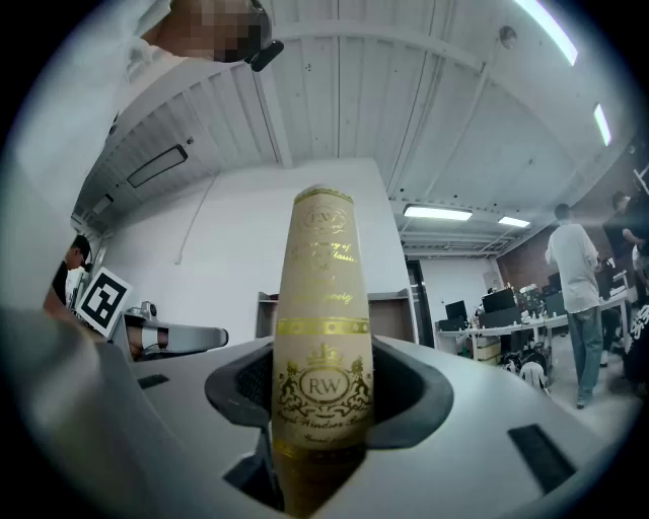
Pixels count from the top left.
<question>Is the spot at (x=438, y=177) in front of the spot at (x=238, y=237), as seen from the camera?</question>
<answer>nope</answer>
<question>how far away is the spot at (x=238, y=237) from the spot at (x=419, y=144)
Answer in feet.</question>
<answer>7.0</answer>
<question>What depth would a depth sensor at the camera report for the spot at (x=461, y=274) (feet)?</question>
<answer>11.9</answer>
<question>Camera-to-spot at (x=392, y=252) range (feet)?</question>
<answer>3.5</answer>
